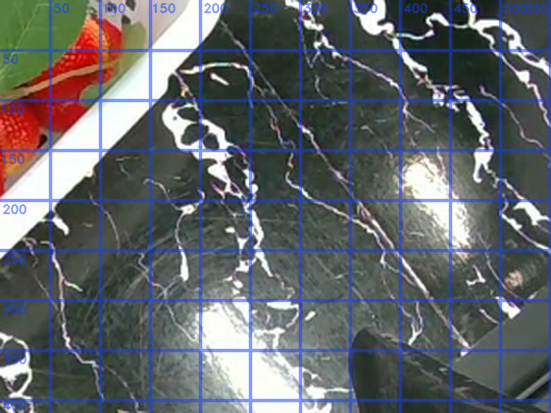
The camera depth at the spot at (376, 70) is 43.0 cm.
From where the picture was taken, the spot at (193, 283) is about 37.9 cm away.
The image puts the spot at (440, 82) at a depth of 43.6 cm.
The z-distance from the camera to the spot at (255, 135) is 40.6 cm.
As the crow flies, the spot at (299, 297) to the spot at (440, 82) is 15.2 cm.
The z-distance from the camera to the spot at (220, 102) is 40.7 cm.
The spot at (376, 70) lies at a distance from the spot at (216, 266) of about 14.7 cm.
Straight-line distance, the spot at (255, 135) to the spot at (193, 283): 9.0 cm.
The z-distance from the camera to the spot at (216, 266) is 38.3 cm.
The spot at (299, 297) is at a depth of 38.8 cm.
